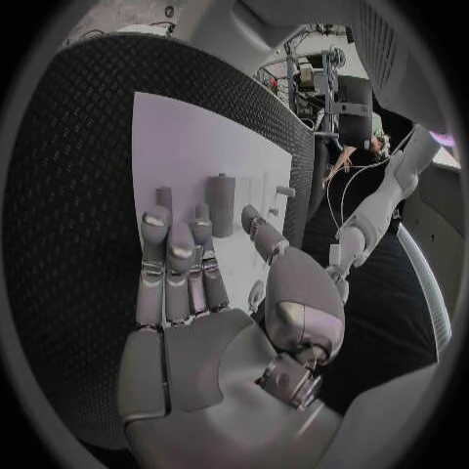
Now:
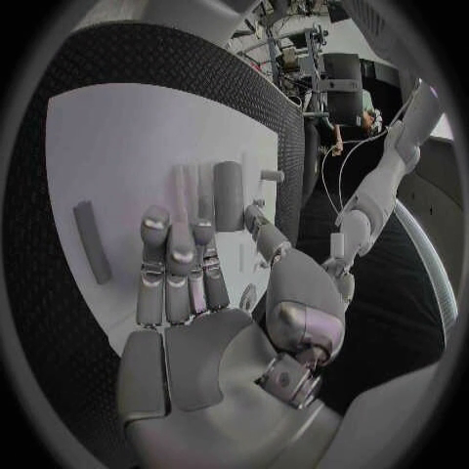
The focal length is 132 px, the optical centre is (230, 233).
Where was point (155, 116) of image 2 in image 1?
[211, 135]
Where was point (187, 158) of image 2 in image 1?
[228, 170]
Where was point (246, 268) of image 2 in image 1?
[257, 264]
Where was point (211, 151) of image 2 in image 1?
[244, 167]
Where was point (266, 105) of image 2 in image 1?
[284, 130]
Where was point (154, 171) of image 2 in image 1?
[207, 175]
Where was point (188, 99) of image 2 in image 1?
[232, 125]
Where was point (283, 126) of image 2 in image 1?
[296, 148]
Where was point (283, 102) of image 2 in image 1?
[298, 126]
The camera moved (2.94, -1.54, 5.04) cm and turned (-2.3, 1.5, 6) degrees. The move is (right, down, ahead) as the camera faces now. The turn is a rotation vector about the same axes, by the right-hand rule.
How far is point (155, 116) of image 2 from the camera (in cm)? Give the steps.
In image 1: (211, 135)
Lens distortion: too large to triangulate
Depth by eye ~ 8.8 cm
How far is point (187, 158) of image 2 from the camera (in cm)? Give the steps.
In image 1: (228, 170)
Lens distortion: too large to triangulate
Depth by eye ~ 12.2 cm
